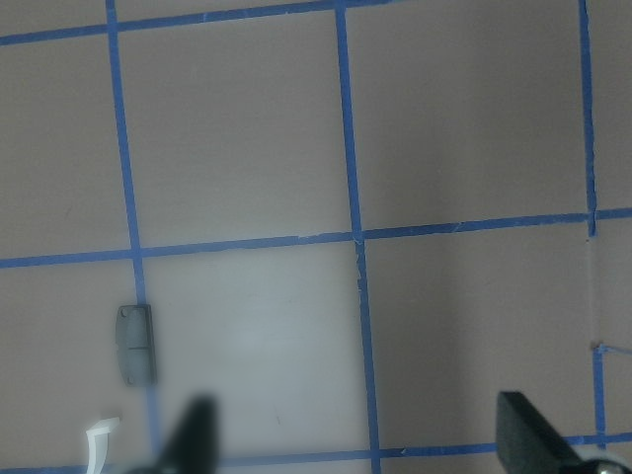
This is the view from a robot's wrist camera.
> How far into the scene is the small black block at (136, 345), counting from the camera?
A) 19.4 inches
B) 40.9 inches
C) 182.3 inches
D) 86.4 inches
A
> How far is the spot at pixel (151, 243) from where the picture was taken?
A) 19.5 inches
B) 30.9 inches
A
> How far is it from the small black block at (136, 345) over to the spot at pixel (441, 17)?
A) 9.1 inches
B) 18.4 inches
B
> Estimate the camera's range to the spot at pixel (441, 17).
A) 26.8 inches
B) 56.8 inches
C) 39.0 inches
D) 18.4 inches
D
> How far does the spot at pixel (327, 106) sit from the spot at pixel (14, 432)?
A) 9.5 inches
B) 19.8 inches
B
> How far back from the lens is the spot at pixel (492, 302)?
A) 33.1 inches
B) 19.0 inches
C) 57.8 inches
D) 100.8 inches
B
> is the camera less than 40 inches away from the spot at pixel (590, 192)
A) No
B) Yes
B
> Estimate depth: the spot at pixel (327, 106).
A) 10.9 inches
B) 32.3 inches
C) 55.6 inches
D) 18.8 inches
D
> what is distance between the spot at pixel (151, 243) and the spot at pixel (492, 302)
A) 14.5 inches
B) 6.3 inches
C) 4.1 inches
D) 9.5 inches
A
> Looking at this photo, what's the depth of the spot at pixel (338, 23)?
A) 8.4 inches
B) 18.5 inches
B
